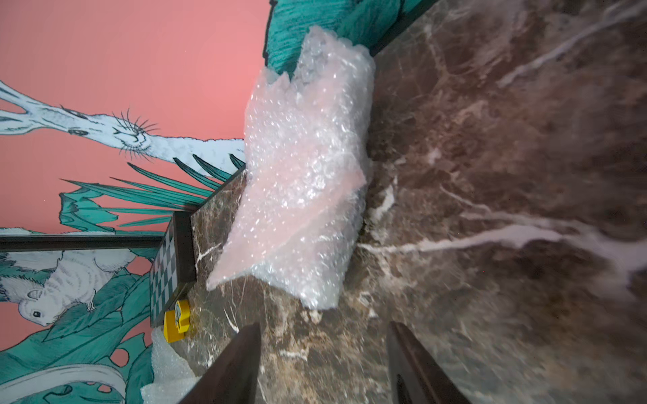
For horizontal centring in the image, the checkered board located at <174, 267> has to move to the right.
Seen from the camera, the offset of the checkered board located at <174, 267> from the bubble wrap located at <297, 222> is 10.2 inches left, 3.7 inches down and 10.6 inches forward.
